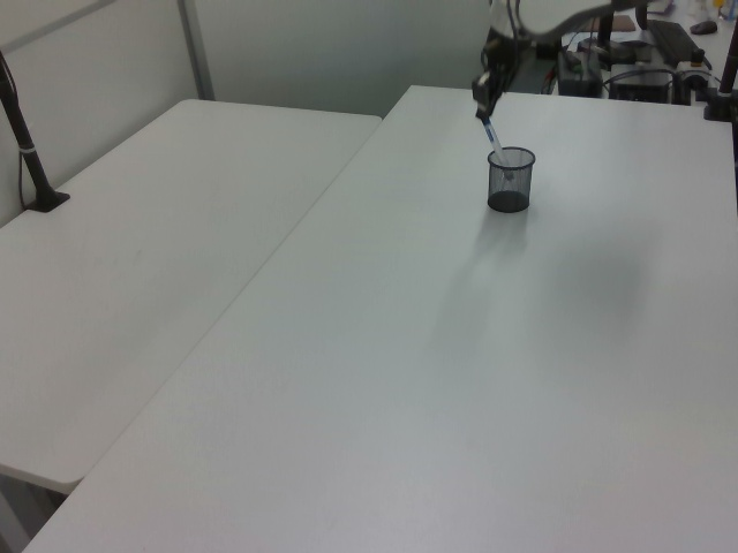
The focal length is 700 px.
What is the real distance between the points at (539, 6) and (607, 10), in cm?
9.4
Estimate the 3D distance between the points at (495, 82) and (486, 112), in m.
0.07
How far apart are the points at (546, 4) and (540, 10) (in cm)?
1.2
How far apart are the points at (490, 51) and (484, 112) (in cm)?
12.6
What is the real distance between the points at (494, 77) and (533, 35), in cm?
19.1
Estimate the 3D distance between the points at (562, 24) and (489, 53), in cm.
21.5
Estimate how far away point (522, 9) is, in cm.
101.6
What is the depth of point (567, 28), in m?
1.00
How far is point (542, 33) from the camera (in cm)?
102.0
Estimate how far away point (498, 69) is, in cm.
121.6
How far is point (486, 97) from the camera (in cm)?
124.0
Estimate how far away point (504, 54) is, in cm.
118.6
